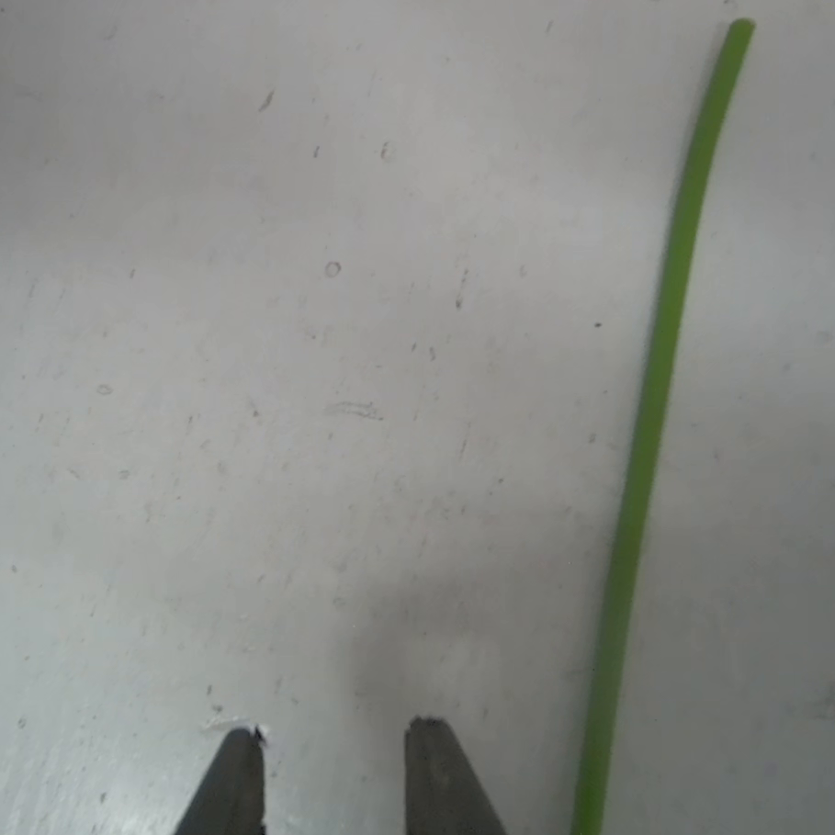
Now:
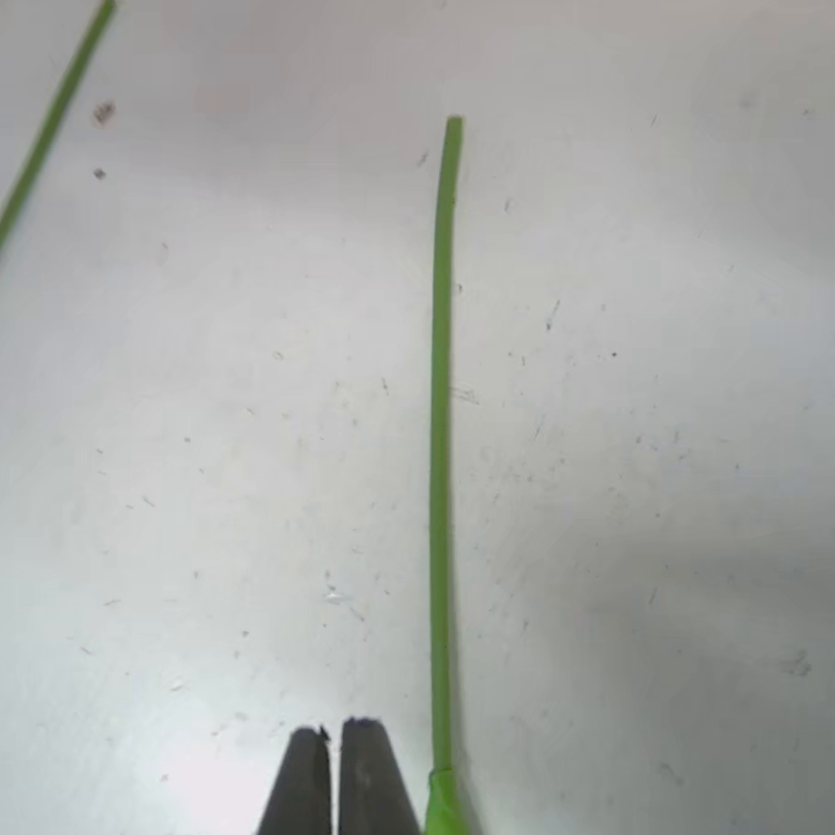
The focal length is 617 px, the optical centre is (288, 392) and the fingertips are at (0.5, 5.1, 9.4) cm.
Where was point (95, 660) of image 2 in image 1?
out of view
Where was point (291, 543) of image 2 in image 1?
[153, 653]
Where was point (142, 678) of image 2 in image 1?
out of view
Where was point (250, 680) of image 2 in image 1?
out of view
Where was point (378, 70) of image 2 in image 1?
out of view
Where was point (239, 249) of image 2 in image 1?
[30, 249]
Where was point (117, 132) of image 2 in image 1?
out of view
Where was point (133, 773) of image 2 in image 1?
out of view
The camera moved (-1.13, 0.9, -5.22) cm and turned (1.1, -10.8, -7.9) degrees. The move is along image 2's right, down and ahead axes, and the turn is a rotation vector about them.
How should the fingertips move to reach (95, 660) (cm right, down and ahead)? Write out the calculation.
Match in image 1: out of view, so can't triangulate
Depth by eye ≈ 19.4 cm
Right of the camera ≈ -6.1 cm
Down from the camera ≈ 7.9 cm
From the fingertips = (right, down, depth) − fingertips = (-6.1, 7.9, 19.4) − (0.5, 5.1, 9.4) = (-6.6, 2.8, 10.0) cm
If I closed now, would that point be between the fingertips? no
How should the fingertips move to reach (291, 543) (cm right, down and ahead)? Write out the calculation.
Match in image 1: (153, 653)
Lens distortion: small
Corrected for the turn = (153, 653) rotated by (-1.1, 10.8, 7.9) degrees = (236, 647)
Parallax in y = 647 − 543 = 104 px
Pixels from centre = 647 − 392 = 255 px
Depth = (focal length × move down − pixels from centre × move ahead) / parallax = (617 × 0.9 − 255 × (-5.22)) / 104 = (555.3 − (-1331.1)) / 104 = 1886.4 / 104 = 18.1 cm
Right of the camera ≈ 0.1 cm
Down from the camera ≈ 4.1 cm
From the fingertips = (right, down, depth) − fingertips = (0.1, 4.1, 18.1) − (0.5, 5.1, 9.4) = (-0.4, -1.0, 8.7) cm
If I closed now, would that point be between the fingertips? no
